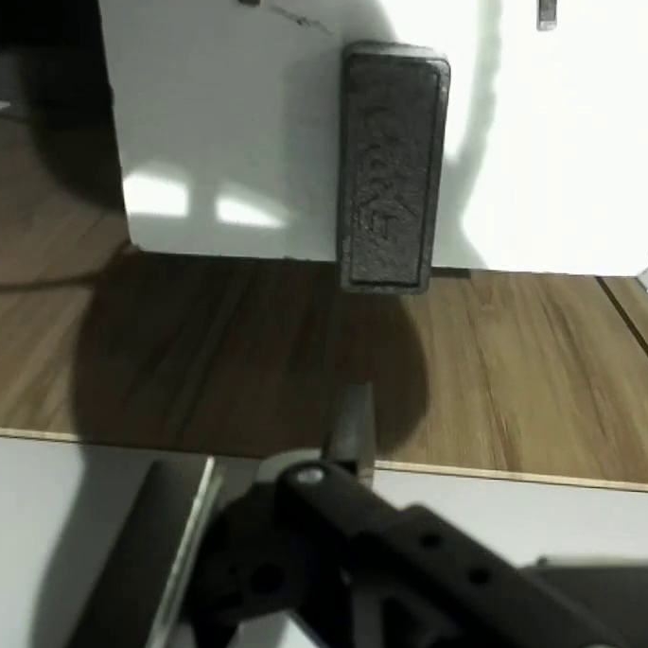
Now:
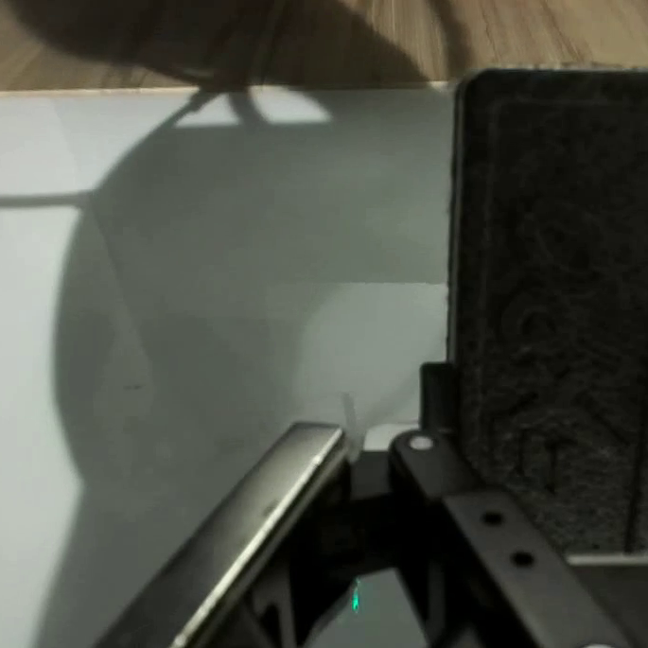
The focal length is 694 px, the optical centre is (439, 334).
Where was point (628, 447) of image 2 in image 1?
moved
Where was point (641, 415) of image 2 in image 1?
moved
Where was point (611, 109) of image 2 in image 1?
moved
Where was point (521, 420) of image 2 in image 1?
moved
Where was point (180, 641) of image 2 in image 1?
on the gripper
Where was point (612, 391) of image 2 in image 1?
moved
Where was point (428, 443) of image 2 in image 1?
on the gripper
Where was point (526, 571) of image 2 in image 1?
on the gripper
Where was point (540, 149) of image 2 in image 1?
moved
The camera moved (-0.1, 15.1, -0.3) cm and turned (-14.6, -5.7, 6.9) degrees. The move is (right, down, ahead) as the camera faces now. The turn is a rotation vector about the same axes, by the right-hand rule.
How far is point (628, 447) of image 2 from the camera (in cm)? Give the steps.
In image 1: it moved, so can't triangulate
Depth ≈ 17.1 cm
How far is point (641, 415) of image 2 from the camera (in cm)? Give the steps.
In image 1: it moved, so can't triangulate
Depth ≈ 17.0 cm
